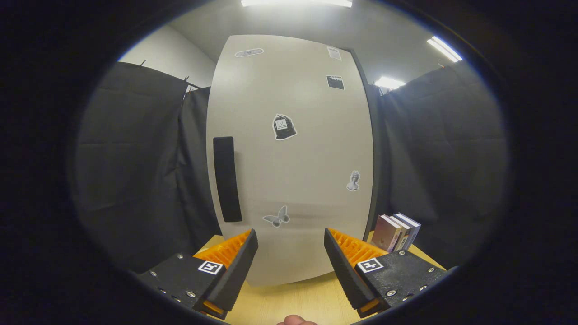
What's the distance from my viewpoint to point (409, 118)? approximately 67.8 cm
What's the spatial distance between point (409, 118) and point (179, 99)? approximately 153.2 cm
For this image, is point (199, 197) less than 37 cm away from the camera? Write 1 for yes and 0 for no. 0
